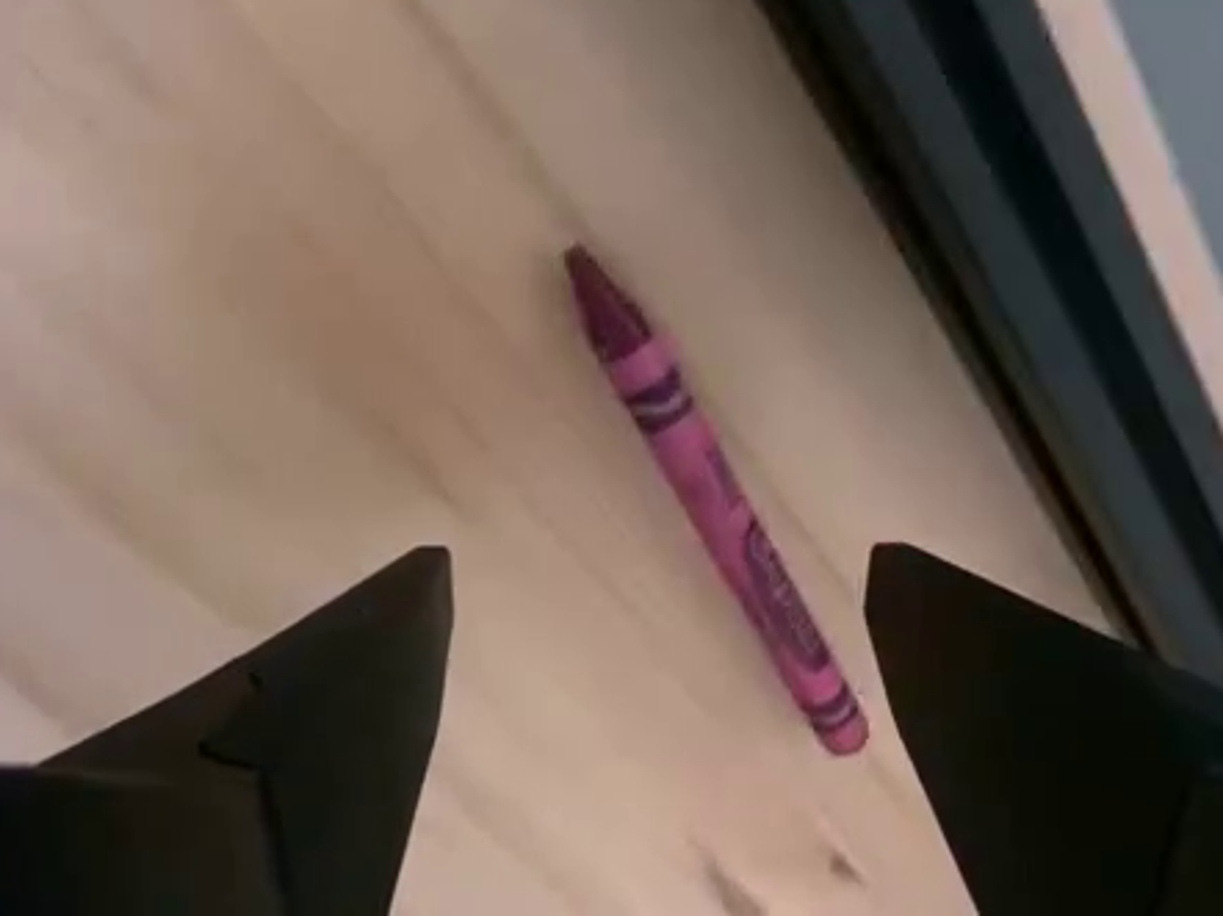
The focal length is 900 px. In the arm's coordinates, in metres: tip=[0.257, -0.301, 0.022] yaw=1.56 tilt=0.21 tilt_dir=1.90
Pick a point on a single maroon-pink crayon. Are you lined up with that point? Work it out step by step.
Single maroon-pink crayon: pixel (709, 485)
Going straight down, the gripper lands at: (625, 503)
Error right in the image ≈ 0.006 m
Error up in the image ≈ 0.010 m
Image right, in the arm's axes = (cos(yaw), sin(yaw)) = (cos(1.56), sin(1.56)) = (0.011, 1.000)
Image up, in the arm's axes = (-sin(yaw), cos(yaw)) = (-1.000, 0.011)
Move = error right * image right + error up * image up = 0.006 * (0.011, 1.000) + 0.010 * (-1.000, 0.011) = (-0.010, 0.006) m
Target = tip + move = (0.257, -0.301) + (-0.010, 0.006) = (0.247, -0.295) m
Length of the move = sqrt((-0.010)^2 + 0.006^2) = 0.012 m
Lined up (within 0.02 m)? 0.012 < 0.02, so yes
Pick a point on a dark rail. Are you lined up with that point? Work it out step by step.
Dark rail: pixel (955, 280)
Going straight down, the gripper lands at: (625, 503)
Error right in the image ≈ 0.044 m
Error up in the image ≈ 0.033 m
Image right, in the arm's axes = (cos(yaw), sin(yaw)) = (cos(1.56), sin(1.56)) = (0.011, 1.000)
Image up, in the arm's axes = (-sin(yaw), cos(yaw)) = (-1.000, 0.011)
Move = error right * image right + error up * image up = 0.044 * (0.011, 1.000) + 0.033 * (-1.000, 0.011) = (-0.033, 0.044) m
Target = tip + move = (0.257, -0.301) + (-0.033, 0.044) = (0.224, -0.257) m
Length of the move = sqrt((-0.033)^2 + 0.044^2) = 0.055 m
Lined up (within 0.02 m)? 0.055 >= 0.02, so no
